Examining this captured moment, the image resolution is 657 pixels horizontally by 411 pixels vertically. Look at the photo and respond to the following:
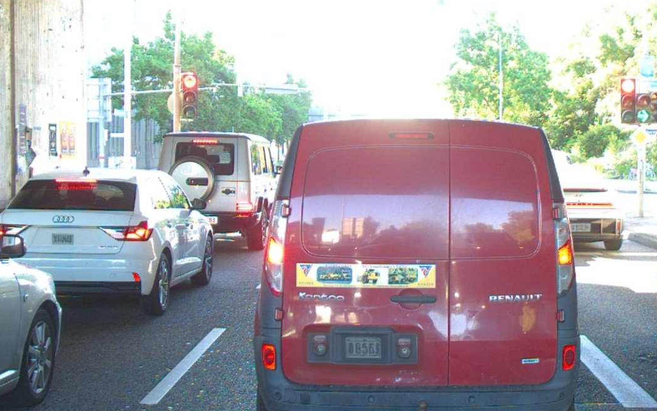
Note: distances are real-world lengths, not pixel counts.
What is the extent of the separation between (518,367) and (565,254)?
23.3 inches

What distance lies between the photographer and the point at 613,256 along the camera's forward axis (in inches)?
657

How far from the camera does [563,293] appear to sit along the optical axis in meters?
5.06

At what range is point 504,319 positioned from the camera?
5023 millimetres

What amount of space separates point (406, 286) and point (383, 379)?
0.45 metres

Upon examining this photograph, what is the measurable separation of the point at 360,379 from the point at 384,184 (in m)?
0.93

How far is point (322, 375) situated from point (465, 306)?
78 cm

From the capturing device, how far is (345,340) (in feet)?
16.8

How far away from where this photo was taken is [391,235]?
506cm

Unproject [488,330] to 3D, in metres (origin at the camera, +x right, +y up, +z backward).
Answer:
(0.80, -0.60, -5.01)

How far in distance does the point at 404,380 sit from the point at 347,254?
0.66 meters

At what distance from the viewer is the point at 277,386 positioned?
5124 mm

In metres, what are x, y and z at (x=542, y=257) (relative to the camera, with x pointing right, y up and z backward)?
(1.09, -0.26, -5.05)

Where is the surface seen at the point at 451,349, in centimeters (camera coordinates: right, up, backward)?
(61, -68, -500)

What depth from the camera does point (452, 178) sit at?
5055 millimetres

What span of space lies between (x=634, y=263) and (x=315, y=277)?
37.8 feet

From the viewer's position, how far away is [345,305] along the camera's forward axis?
16.7ft

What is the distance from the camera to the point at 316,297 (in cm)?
512
